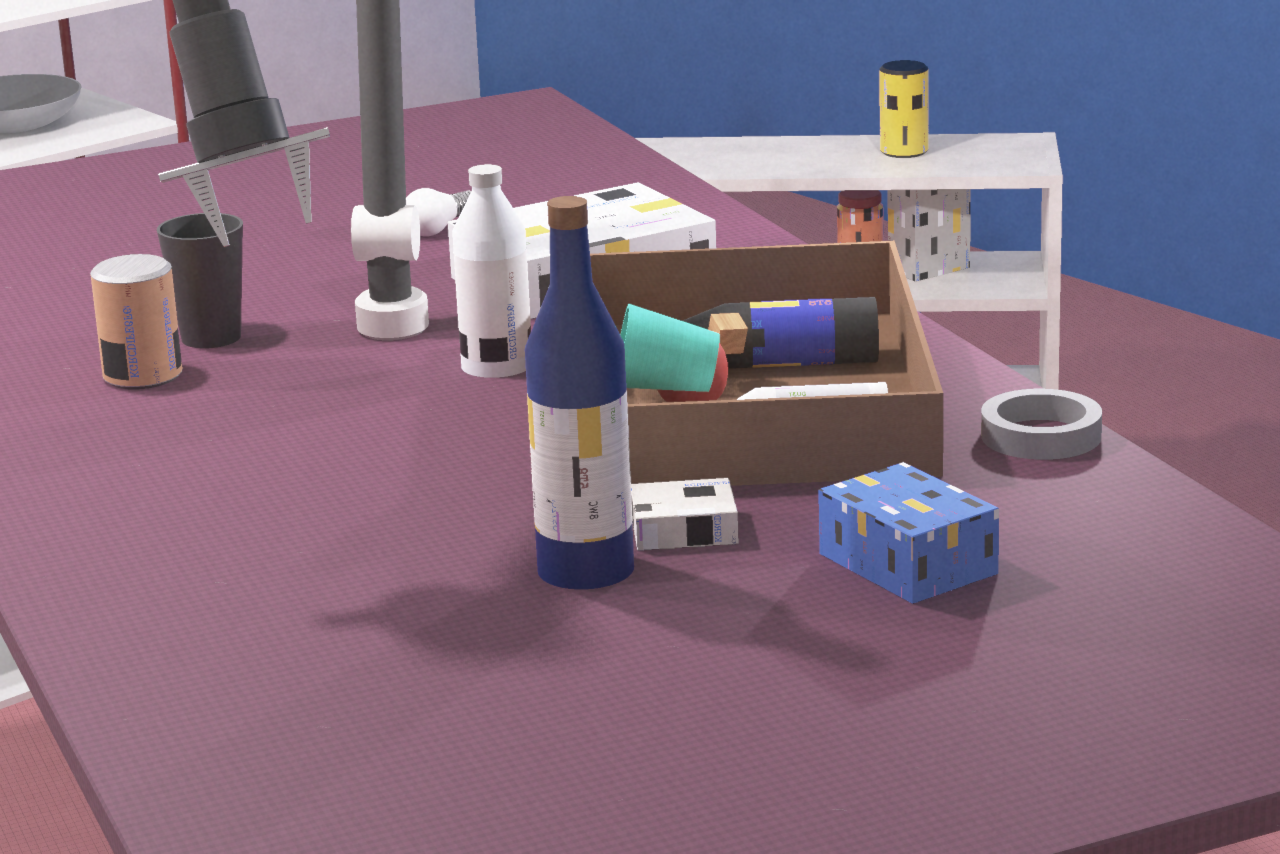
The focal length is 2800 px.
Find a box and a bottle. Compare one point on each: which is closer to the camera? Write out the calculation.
Box: pixel (684, 514), depth ≈ 221.7 cm
Bottle: pixel (803, 332), depth ≈ 254.7 cm
Comparison: 221.7 < 254.7
Answer: box
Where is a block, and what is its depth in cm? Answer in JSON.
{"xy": [729, 331], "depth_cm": 250.8}
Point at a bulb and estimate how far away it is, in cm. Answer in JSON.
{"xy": [436, 208], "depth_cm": 296.4}
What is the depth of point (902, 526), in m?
2.112
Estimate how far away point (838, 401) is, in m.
2.312
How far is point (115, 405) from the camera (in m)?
2.566
